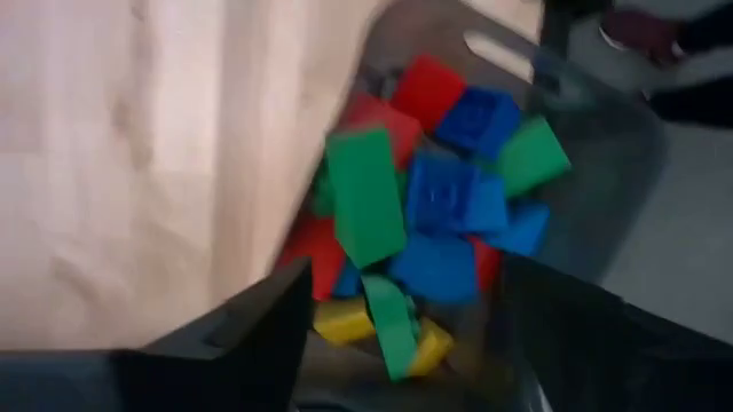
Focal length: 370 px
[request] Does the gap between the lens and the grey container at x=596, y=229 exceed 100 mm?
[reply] Yes.
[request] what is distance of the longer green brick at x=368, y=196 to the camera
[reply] About 168 mm from the camera.
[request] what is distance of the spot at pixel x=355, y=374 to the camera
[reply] It's 229 mm away.
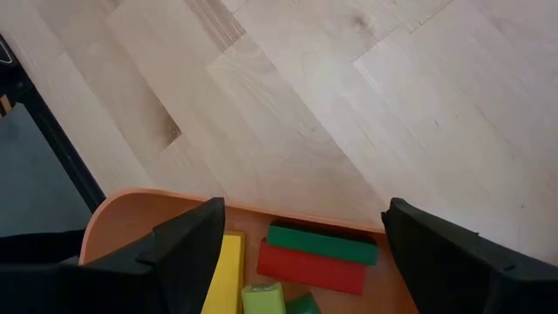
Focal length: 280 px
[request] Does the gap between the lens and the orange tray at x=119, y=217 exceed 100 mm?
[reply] Yes.
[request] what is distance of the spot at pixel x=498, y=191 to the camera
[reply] About 198 mm from the camera.
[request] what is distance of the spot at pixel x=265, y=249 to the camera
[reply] It's 202 mm away.
